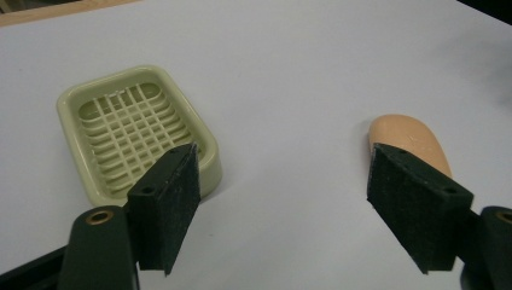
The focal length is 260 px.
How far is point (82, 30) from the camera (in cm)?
30.2
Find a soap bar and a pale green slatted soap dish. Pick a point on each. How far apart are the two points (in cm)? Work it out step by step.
Soap bar: at (397, 129), depth ≈ 21.5 cm
Pale green slatted soap dish: at (128, 116), depth ≈ 21.1 cm
Difference in the image plane ≈ 22.0 cm
Depth difference = 21.5 - 21.1 = 0.4 cm
Straight-line distance = √(difference in the image plane² + depth difference²) = √(22.0² + 0.4²) = 22.0 cm
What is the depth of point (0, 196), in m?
0.182
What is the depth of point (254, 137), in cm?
22.9
